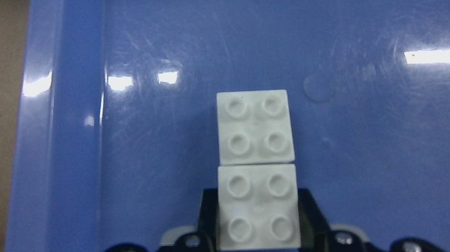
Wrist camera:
The horizontal and vertical correction to target the block at 255,134 is 1 mm left and 37 mm up.
